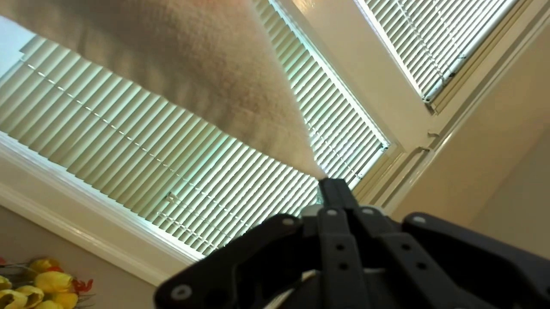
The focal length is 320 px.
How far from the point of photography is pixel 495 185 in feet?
3.55

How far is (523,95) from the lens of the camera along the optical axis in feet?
3.46

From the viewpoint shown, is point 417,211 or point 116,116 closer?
point 116,116

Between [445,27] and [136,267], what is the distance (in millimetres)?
1035

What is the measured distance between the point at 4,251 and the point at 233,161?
48.9 cm

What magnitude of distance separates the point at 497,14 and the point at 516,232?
0.68m

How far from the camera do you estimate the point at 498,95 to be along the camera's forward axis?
102.0 centimetres

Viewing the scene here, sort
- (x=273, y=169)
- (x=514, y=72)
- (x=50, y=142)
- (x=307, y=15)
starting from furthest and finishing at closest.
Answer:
(x=514, y=72), (x=273, y=169), (x=307, y=15), (x=50, y=142)

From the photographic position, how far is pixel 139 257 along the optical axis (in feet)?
2.33

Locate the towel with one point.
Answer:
(224, 81)

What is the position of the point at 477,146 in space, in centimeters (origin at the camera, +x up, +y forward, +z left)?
(3.5, 102.7, -65.1)

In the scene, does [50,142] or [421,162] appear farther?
[421,162]

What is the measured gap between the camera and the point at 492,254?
0.10 metres

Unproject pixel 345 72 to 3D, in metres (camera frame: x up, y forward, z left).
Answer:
(0.222, 0.829, -0.179)

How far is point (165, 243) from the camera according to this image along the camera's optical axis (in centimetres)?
72.7

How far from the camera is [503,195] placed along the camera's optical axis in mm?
1058

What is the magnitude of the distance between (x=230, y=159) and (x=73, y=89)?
35.4 centimetres

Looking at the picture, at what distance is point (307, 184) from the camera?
88.1 centimetres
